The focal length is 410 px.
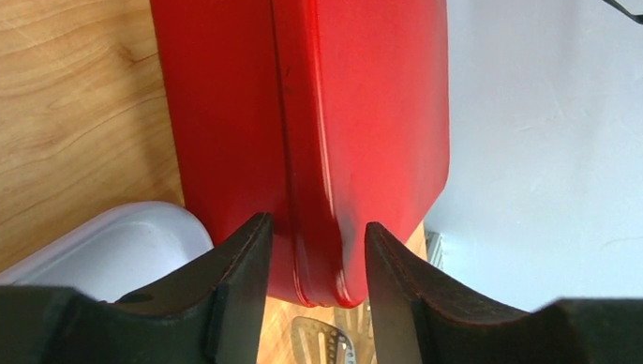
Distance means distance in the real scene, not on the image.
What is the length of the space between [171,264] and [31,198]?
0.059 m

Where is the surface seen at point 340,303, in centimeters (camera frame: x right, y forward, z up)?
(0.7, 15.2, -4.5)

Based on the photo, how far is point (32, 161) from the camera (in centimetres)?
11.6

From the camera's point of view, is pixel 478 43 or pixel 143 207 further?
pixel 478 43

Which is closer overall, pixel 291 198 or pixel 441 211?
pixel 291 198

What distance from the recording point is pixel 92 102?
13.0cm

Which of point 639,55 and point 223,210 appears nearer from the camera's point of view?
point 223,210

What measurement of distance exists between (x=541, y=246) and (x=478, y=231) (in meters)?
0.087

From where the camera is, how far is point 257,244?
117 millimetres

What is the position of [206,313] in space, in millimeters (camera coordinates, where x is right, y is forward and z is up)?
(-19, 69, -22)

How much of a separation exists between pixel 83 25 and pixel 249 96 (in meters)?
0.056

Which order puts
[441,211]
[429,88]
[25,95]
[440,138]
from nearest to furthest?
[25,95], [429,88], [440,138], [441,211]

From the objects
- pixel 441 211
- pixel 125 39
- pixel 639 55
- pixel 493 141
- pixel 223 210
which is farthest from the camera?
pixel 441 211

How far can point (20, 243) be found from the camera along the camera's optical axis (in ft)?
0.379

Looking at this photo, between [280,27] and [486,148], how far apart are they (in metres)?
0.465

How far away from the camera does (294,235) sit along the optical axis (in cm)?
14.7

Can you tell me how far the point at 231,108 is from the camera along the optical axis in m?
0.142

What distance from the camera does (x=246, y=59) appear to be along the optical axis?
0.435 ft

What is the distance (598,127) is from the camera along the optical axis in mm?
451

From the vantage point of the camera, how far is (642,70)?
1.312ft

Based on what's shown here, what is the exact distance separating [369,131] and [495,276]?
589 mm

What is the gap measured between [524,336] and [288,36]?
10.7cm

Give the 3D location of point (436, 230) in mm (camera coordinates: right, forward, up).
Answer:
(186, 656, -78)
